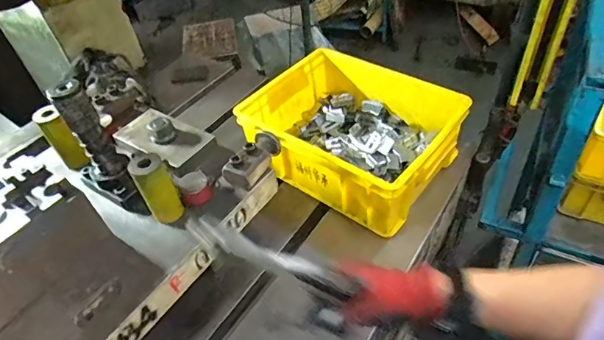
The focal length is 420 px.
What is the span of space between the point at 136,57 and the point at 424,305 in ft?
3.022

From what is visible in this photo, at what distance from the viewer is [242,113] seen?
753 mm

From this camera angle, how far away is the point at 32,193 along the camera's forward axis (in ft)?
1.667

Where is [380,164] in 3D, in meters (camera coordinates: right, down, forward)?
(0.136, -0.010, 0.719)

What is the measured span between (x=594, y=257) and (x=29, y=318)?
1028 millimetres

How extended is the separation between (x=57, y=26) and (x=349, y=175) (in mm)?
729

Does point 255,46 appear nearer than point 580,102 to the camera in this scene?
No

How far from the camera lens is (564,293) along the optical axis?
40.2 centimetres

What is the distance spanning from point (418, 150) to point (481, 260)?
1.579 ft

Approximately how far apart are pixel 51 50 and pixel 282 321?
0.785 metres

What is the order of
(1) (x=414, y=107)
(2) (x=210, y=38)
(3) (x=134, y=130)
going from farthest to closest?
(2) (x=210, y=38) → (1) (x=414, y=107) → (3) (x=134, y=130)

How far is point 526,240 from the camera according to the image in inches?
38.00

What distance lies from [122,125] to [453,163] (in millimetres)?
594

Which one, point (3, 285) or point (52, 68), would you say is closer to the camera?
point (3, 285)

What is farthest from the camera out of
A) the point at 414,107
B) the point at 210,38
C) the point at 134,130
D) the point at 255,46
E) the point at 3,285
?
the point at 255,46

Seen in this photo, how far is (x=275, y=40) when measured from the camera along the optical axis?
7.429 ft

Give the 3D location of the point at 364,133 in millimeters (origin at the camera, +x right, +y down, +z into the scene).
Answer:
(126, -73, 838)

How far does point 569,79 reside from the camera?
3.174 ft

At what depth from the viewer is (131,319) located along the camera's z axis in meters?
0.497

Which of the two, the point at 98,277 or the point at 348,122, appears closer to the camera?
the point at 98,277

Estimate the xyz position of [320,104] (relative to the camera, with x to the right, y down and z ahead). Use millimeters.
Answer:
(40, -139, 899)

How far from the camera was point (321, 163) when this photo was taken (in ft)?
2.204

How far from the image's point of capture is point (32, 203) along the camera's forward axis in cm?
49.5
